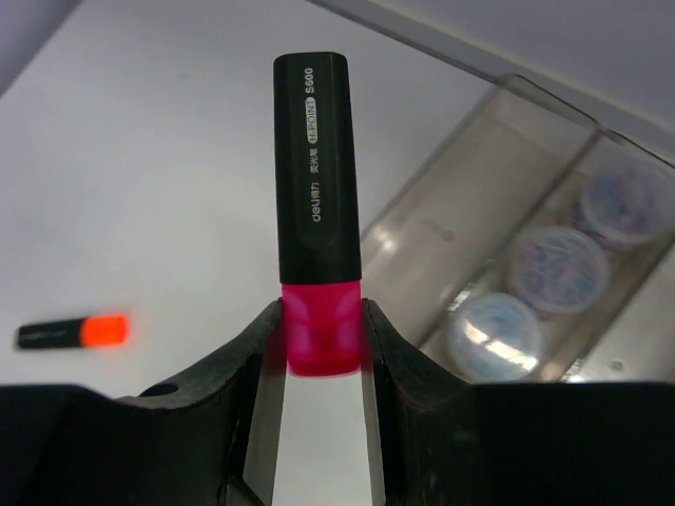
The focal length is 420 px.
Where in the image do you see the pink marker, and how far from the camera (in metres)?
(313, 179), 0.127 metres

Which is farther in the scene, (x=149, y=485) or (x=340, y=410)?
(x=340, y=410)

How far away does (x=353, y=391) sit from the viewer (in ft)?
1.054

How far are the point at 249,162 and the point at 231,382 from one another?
331 mm

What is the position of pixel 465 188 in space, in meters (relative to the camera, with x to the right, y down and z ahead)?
(0.105, -0.056, 0.345)

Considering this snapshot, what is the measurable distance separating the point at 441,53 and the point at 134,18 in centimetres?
33.3

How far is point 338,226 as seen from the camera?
12.6 centimetres

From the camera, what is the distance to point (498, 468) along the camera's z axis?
30 mm

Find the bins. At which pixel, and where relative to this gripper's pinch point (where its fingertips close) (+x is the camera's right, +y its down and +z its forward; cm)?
(454, 216), offset (9.9, -5.2, 19.2)

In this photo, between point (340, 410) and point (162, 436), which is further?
point (340, 410)

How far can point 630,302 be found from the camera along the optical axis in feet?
1.002

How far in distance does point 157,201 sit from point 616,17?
39.3 cm

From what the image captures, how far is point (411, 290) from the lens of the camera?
332mm

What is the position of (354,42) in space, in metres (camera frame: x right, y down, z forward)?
(0.015, -0.206, 0.400)

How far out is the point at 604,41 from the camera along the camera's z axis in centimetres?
30.4

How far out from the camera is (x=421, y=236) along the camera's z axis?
0.341 m

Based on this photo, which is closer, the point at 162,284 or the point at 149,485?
the point at 149,485

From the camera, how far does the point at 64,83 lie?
0.441 metres

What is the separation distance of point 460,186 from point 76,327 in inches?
13.91
